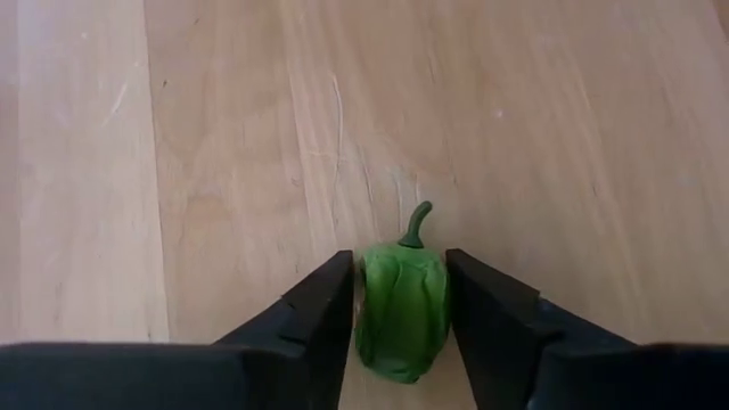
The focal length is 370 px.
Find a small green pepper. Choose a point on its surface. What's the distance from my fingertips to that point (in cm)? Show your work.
Where the fingertips would meet: pixel (402, 273), depth ≈ 11.0 cm
Small green pepper: pixel (401, 313), depth ≈ 8.5 cm
Ahead = object depth − fingertip depth = 8.5 − 11.0 = -2.5 cm
Right of the fingertips ≈ -0.2 cm
Down from the fingertips ≈ 0.5 cm
Distance = √(ahead² + right² + down²) = √((-2.5)² + (-0.2)² + 0.5²) = 2.6 cm
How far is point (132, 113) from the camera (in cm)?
12.2
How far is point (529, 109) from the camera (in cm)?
11.4
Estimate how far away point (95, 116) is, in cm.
12.3
